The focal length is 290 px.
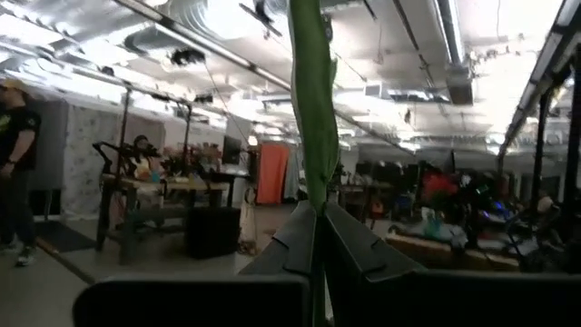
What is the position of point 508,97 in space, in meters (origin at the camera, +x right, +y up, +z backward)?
(3.099, 0.978, -4.162)

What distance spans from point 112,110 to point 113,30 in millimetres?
1488

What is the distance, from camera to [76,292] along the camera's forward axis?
2296 mm

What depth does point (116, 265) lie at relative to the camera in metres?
2.860

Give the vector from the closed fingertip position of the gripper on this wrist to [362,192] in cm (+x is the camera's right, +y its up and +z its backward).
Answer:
(124.7, -44.7, -515.2)

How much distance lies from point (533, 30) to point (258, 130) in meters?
3.967

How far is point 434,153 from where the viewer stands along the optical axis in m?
4.891

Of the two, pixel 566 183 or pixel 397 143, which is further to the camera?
pixel 397 143

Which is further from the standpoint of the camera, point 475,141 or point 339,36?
point 475,141

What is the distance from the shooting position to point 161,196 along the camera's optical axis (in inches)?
129.39

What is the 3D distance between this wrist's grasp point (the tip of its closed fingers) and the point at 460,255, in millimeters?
1549

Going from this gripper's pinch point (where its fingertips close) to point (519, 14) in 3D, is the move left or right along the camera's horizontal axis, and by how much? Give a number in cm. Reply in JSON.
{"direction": "right", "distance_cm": 212.4}

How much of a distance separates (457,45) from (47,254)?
4.927 meters

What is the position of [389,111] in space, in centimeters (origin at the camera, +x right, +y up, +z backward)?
(168.6, 94.5, -507.2)

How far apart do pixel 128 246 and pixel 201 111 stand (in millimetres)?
2812

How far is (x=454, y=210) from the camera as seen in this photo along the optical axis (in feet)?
5.830

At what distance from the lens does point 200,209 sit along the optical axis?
339.1cm

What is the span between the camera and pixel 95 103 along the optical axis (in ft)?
14.737

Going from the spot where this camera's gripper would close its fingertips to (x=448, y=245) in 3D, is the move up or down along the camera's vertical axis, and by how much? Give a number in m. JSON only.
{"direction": "down", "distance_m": 0.382}

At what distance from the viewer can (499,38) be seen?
313.6 cm

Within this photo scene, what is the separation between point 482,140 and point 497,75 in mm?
1110

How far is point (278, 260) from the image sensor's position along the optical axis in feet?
0.209

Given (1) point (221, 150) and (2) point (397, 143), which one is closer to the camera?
(1) point (221, 150)

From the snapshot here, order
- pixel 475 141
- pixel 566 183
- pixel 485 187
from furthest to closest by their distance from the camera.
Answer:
pixel 475 141 > pixel 485 187 > pixel 566 183

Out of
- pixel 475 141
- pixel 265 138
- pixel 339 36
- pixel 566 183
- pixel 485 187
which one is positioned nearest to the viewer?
pixel 566 183

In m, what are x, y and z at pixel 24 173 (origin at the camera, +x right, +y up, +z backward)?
(-2.596, -0.068, -2.814)

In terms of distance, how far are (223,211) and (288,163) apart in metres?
2.198
